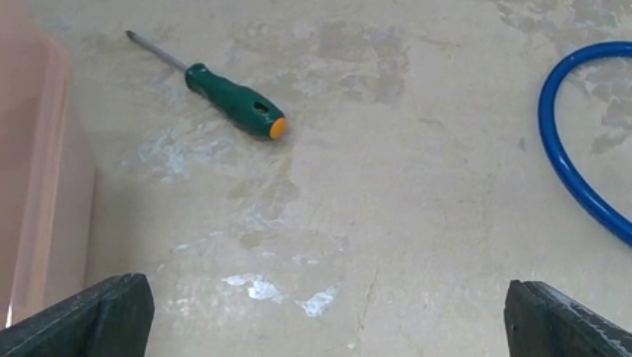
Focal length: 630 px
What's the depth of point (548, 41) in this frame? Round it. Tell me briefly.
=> 20 in from the camera.
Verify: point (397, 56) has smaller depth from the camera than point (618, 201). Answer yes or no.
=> no
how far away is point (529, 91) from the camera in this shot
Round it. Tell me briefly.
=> Around 19 in.
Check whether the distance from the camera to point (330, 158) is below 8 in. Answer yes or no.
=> no
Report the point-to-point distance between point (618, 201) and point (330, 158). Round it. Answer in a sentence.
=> My estimate is 8 in.
